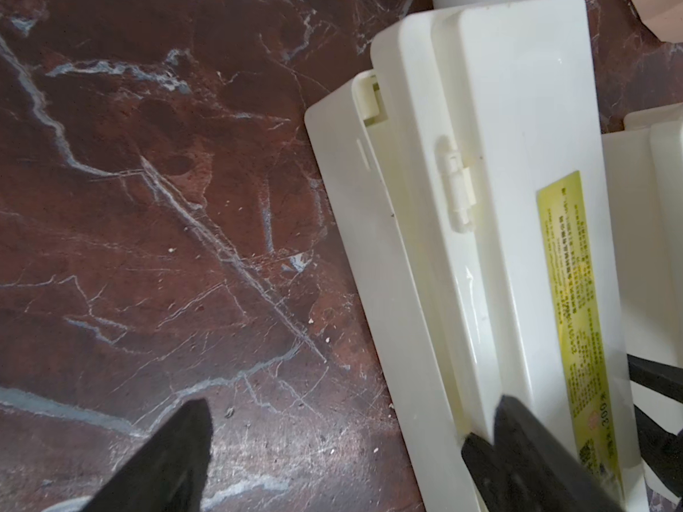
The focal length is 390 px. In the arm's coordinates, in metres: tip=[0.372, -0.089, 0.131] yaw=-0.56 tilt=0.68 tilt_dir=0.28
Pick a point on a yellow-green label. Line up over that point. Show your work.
Yellow-green label: pixel (560, 200)
Going straight down, the gripper lands at: (241, 308)
Gap right in the image ≈ 0.109 m
Gap up in the image ≈ 0.051 m
Image right, in the arm's axes = (cos(yaw), sin(yaw)) = (cos(-0.56), sin(-0.56)) = (0.847, -0.531)
Image up, in the arm's axes = (-sin(yaw), cos(yaw)) = (0.531, 0.847)
Move = gap right × image right + gap up × image up = 0.109 × (0.847, -0.531) + 0.051 × (0.531, 0.847) = (0.119, -0.015) m
New position = tip + move = (0.372, -0.089) + (0.119, -0.015) = (0.491, -0.104) m
Length of the move = √(0.119² + (-0.015)²) = 0.120 m
Lined up before the move (within 0.02 m)? 0.120 ≥ 0.02, so no
